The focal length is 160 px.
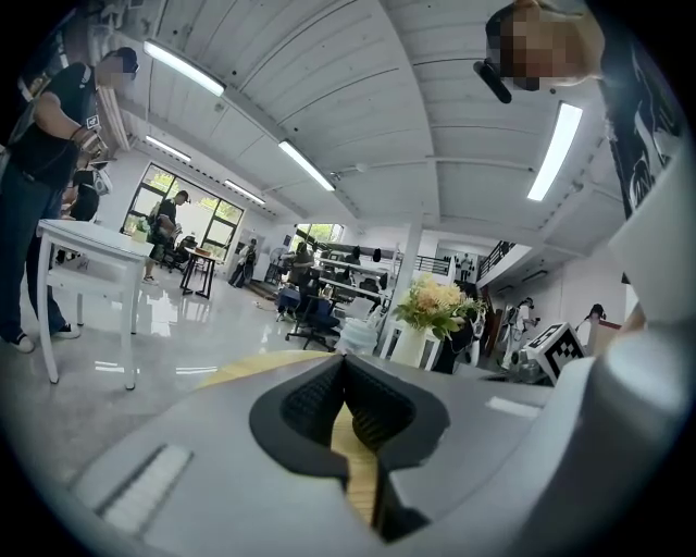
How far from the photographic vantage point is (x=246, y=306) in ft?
10.721

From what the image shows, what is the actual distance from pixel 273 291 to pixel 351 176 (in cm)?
429.9

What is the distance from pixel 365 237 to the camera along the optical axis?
18.751 feet

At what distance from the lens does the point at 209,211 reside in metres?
4.369

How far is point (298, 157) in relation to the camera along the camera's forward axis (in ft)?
6.969

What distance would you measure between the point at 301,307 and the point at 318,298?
0.321 meters

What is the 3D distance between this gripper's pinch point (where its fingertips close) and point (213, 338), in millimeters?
2280

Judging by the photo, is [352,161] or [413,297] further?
[352,161]

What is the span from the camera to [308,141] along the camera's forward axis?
220.2 centimetres

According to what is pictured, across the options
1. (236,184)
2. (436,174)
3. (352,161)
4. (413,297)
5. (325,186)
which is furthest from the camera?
(236,184)

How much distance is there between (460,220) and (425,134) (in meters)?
2.234

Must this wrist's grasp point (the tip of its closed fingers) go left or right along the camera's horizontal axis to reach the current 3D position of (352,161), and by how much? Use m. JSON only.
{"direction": "right", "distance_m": 0.135}

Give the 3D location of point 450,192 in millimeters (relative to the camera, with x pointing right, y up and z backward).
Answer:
(1833, 1453, -2361)

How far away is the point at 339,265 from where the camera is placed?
12.022 feet

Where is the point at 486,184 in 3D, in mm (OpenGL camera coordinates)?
(2162, 1398, -1836)

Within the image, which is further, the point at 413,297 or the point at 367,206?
the point at 367,206

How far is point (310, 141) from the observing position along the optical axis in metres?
2.191

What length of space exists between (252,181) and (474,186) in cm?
483.8

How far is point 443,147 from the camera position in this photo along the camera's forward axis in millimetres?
1613

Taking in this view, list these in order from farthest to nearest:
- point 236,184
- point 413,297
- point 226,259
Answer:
point 226,259 → point 236,184 → point 413,297

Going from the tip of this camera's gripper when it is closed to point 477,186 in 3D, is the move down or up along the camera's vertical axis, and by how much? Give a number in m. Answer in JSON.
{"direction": "up", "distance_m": 1.459}

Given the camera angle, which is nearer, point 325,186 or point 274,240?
point 325,186

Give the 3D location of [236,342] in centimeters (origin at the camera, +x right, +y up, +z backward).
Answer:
(-135.9, -83.5, -176.8)

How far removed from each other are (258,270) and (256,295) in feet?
3.797

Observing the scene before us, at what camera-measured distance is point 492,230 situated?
8.520 ft

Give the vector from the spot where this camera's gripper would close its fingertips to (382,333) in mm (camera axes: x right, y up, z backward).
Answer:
(735, -1081, -2978)

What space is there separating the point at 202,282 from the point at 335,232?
14.492 feet
